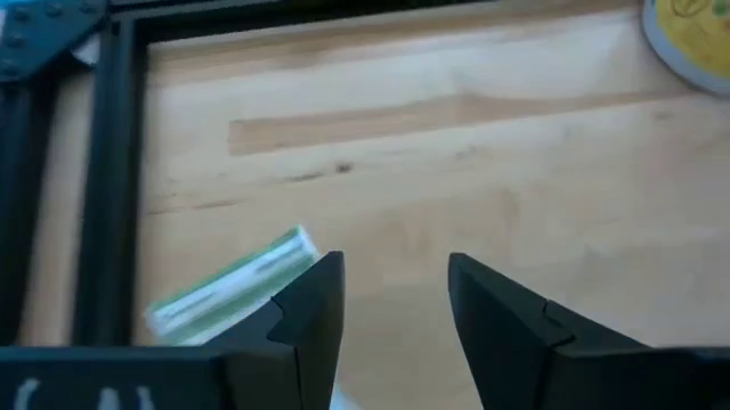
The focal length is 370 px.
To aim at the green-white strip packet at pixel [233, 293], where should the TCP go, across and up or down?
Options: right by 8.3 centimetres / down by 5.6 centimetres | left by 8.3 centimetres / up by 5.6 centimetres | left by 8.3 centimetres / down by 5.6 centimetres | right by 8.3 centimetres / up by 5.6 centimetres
left by 8.3 centimetres / down by 5.6 centimetres
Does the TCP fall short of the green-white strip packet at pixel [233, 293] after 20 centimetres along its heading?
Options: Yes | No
No
